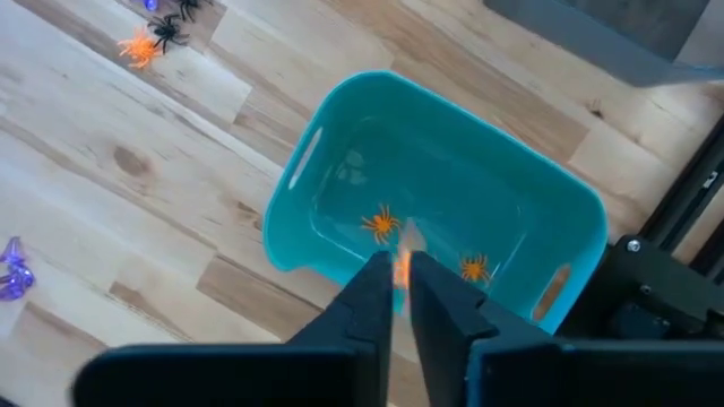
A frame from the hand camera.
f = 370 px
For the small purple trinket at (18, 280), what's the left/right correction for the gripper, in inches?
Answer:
From here, 12.5in left.
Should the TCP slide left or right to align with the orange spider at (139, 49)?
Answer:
left
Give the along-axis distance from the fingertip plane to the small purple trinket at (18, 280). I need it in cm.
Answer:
Approx. 18.0cm.
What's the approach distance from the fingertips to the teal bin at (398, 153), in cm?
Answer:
20.6cm or so.
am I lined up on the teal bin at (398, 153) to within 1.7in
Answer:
yes
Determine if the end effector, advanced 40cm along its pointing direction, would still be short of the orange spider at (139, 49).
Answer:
no
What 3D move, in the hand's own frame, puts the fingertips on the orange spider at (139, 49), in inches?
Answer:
The gripper should go 7.8in left, 2.8in up and 9.0in forward.
